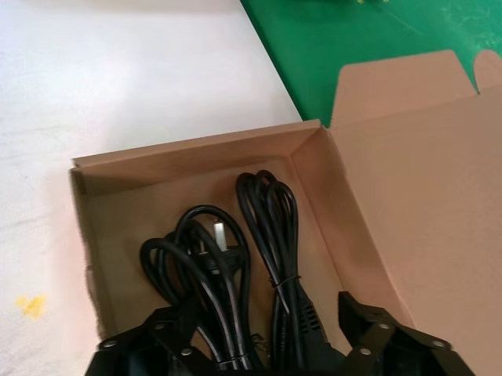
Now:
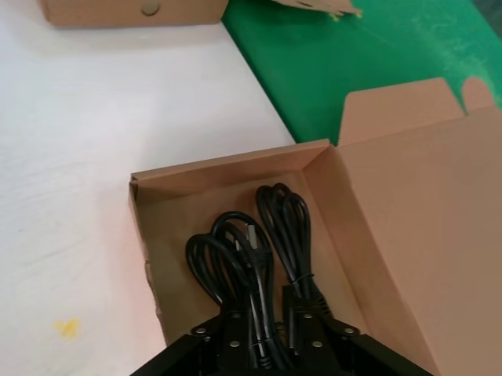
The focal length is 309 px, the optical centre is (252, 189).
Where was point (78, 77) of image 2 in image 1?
[73, 35]
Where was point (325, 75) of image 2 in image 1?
[343, 58]
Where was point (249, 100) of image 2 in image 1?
[259, 77]
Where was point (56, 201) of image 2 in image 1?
[33, 165]
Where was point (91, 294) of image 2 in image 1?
[62, 270]
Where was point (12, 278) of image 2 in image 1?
out of view
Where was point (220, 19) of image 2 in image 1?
out of view
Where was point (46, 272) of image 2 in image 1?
[14, 241]
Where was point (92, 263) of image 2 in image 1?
[68, 236]
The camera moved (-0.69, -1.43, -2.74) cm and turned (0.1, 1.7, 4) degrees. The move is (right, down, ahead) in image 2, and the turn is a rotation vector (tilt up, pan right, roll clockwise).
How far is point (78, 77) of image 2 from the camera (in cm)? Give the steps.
Match in image 1: (73, 35)
Lens distortion: small
Corrected for the turn = (73, 35) rotated by (-0.1, -1.7, -4) degrees = (50, 46)
Disparity in y = 46 - 77 = -31 px
Pixels from centre = 46 - 189 = -143 px
Depth = (focal length × move down - pixels from centre × move ahead) / disparity = (309 × (-1.43) - (-143) × (-2.74)) / (-31) = (-441.87 - 391.82) / (-31) = -833.69 / (-31) = 26.9 cm
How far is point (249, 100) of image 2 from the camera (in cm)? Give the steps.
Match in image 1: (259, 77)
Lens distortion: small
Corrected for the turn = (259, 77) rotated by (-0.1, -1.7, -4) degrees = (242, 78)
Disparity in y = 78 - 100 = -22 px
Pixels from centre = 78 - 189 = -111 px
Depth = (focal length × move down - pixels from centre × move ahead) / disparity = (309 × (-1.43) - (-111) × (-2.74)) / (-22) = (-441.87 - 304.14) / (-22) = -746.01 / (-22) = 33.9 cm
